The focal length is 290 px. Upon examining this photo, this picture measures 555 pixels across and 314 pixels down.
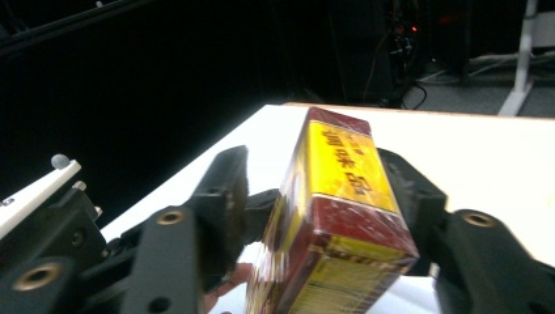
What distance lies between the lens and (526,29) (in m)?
1.287

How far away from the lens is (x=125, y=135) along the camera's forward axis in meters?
1.072

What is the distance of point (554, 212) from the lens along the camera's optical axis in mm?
234

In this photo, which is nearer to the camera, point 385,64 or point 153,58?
point 153,58

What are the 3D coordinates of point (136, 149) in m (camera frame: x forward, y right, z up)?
(1.110, -0.549, 0.026)

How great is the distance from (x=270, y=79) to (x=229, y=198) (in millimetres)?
1588

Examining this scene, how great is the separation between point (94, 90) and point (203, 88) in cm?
43.8

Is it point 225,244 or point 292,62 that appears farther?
point 292,62

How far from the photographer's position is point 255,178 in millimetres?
491

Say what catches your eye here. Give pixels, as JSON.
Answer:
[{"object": "box", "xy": [339, 196]}]

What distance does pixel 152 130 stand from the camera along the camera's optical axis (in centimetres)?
114.4

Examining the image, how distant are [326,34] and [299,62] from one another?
235 millimetres

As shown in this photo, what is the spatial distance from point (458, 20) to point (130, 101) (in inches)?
66.39

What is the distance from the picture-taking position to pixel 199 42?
1245 mm

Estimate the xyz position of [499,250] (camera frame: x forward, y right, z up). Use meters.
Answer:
(0.058, 0.046, -0.019)

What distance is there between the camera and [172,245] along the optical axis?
5.9 centimetres

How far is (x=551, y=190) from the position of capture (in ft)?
0.796

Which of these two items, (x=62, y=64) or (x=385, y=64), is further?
(x=385, y=64)
